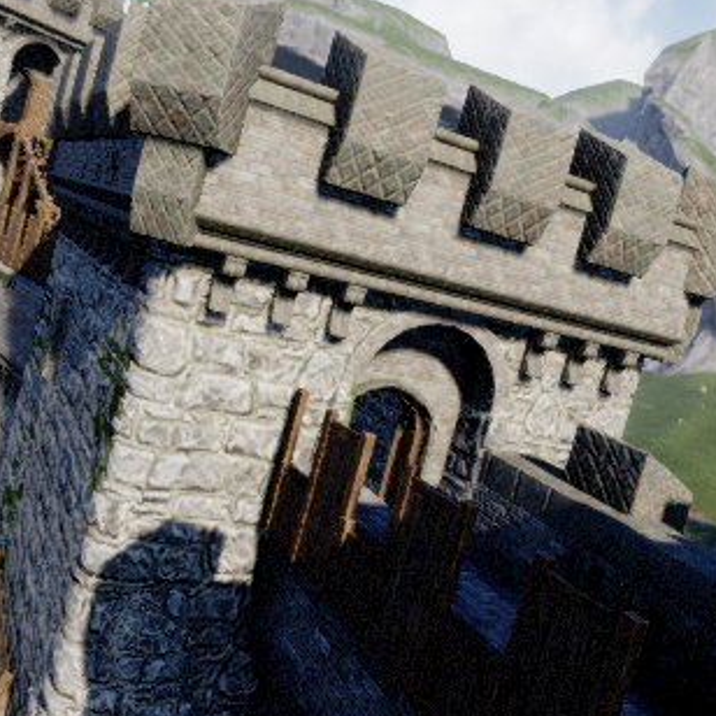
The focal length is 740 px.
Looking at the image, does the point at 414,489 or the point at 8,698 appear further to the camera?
the point at 8,698

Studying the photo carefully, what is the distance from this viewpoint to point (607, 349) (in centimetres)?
1469

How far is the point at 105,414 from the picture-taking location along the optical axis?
11048mm

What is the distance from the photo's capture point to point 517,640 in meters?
7.30

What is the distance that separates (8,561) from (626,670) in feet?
43.8

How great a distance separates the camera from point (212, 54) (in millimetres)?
8709

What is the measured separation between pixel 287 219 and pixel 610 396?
7.85 metres

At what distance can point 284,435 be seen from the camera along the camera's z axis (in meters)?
11.6

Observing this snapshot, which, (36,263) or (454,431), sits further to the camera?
(36,263)

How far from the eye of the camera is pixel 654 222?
13003mm

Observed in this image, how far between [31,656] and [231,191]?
8.46 meters

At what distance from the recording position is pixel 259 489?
461 inches

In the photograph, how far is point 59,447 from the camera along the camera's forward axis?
1338 cm

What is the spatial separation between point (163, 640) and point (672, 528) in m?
7.68

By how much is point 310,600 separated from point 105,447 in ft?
11.8

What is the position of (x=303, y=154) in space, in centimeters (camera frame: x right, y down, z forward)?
(-79, -286, 1008)

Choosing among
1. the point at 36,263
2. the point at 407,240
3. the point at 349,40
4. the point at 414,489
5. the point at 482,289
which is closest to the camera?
the point at 414,489

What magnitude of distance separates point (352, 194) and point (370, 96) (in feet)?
4.74

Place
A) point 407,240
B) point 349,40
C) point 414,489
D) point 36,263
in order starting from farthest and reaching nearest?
point 36,263
point 407,240
point 349,40
point 414,489

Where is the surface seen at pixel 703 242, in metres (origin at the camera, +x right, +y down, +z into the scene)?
(6.16, -2.20, 14.37)

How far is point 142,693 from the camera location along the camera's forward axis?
11.3 meters

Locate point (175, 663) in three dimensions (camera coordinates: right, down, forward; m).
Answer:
(-2.83, 4.55, 11.61)

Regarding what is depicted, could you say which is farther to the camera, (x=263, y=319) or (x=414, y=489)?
(x=263, y=319)
